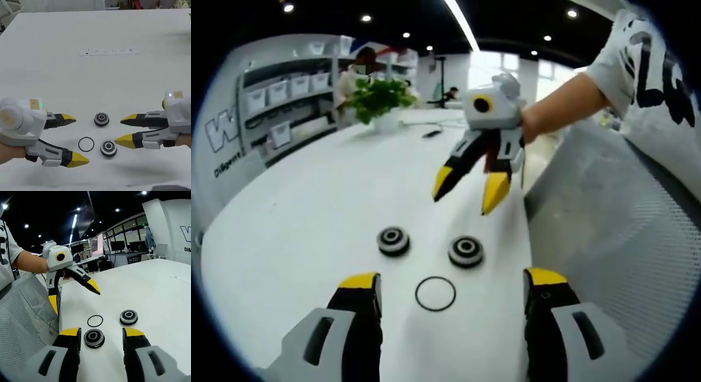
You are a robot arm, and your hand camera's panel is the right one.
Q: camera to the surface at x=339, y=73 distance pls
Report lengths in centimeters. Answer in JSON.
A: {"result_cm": 158.5}
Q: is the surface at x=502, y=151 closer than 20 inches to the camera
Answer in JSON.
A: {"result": true}
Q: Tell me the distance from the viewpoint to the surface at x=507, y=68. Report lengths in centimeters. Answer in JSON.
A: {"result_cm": 365.4}
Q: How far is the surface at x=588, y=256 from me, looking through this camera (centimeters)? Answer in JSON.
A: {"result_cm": 14.0}
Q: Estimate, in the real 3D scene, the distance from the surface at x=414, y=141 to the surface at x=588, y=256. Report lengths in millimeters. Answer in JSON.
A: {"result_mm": 635}
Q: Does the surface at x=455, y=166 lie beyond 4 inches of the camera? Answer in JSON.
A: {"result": true}
